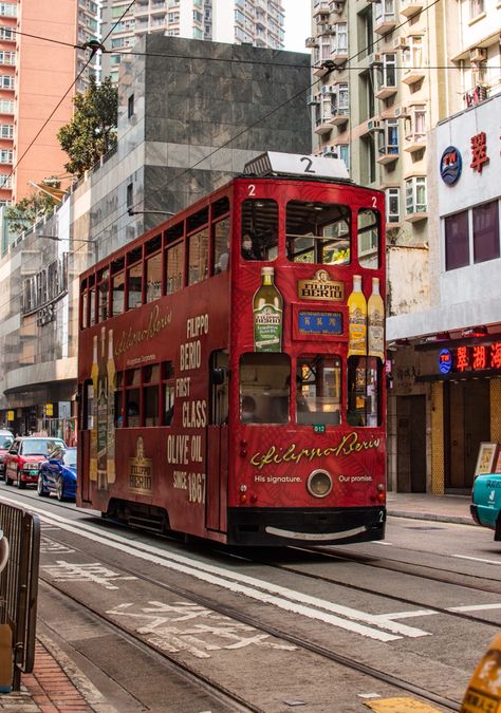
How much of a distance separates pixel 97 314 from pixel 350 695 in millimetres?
12539

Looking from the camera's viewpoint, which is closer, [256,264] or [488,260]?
[256,264]

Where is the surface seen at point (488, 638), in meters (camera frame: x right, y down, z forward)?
(1.79, 2.12, 7.86)

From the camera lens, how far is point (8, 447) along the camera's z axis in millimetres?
41969

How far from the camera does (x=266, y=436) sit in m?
12.1

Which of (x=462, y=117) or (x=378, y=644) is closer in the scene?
(x=378, y=644)

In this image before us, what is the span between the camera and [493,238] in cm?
2486

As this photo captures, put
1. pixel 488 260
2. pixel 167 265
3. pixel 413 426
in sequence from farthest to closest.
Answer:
pixel 413 426, pixel 488 260, pixel 167 265

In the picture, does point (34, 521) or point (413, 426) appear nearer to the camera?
point (34, 521)

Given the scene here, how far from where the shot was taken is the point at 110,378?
16938mm

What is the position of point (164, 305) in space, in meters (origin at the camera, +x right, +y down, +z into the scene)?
(-1.20, -0.71, 14.59)

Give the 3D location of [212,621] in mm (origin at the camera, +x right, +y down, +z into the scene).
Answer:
(-314, 2218, 8766)

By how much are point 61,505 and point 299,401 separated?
1365 centimetres

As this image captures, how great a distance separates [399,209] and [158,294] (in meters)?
23.8

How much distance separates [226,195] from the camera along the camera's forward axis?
12508 millimetres

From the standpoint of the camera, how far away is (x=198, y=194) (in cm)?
5266

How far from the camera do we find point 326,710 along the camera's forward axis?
5.95 meters

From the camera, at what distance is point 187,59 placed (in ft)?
176

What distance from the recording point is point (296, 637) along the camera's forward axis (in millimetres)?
8023

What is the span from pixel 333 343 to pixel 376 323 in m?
0.71

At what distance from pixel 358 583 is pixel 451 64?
27.6m

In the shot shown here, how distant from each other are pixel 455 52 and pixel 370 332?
80.6 ft

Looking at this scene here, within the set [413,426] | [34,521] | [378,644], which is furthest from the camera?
[413,426]
